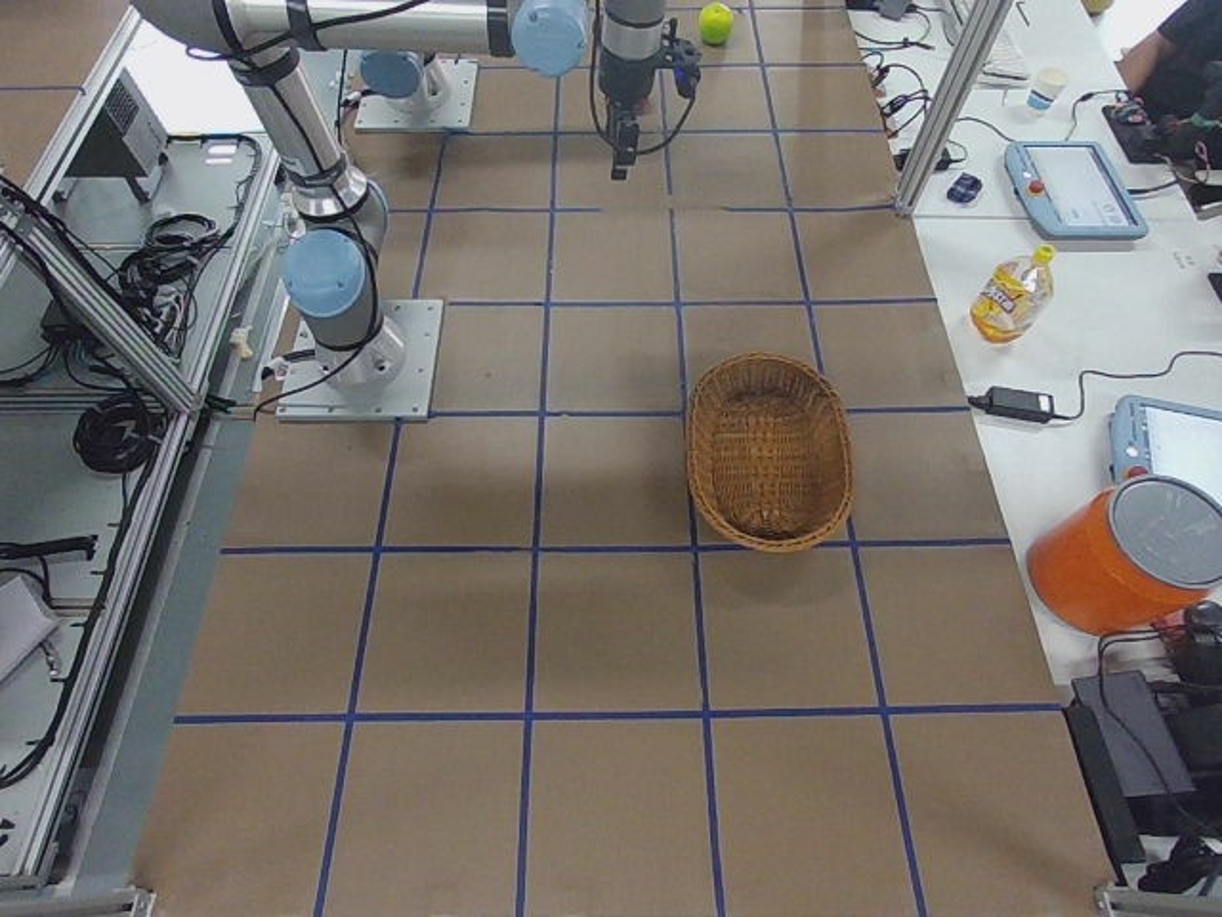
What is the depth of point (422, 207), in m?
1.43
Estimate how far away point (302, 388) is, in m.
1.18
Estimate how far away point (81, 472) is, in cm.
186.9
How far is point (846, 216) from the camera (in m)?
1.40
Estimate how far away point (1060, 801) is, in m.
0.89
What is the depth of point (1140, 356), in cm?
132.6
